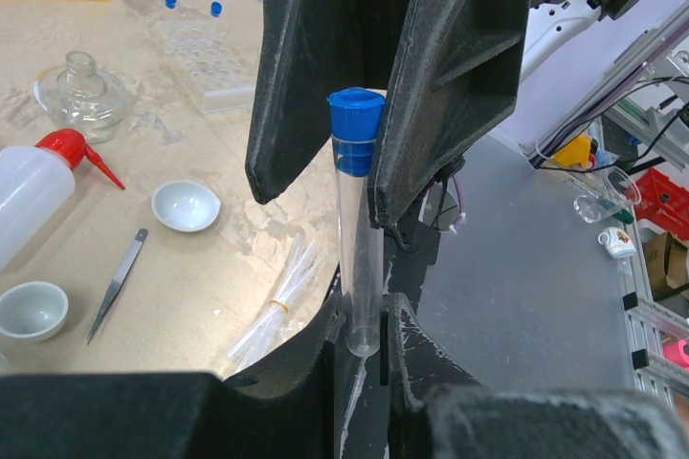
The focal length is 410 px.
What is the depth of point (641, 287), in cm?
76.5
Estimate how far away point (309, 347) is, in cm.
9.3
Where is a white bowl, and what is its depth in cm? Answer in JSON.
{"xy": [186, 205], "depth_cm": 44.1}
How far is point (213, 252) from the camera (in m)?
0.443
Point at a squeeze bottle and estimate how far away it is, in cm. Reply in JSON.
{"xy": [20, 205], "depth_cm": 33.6}
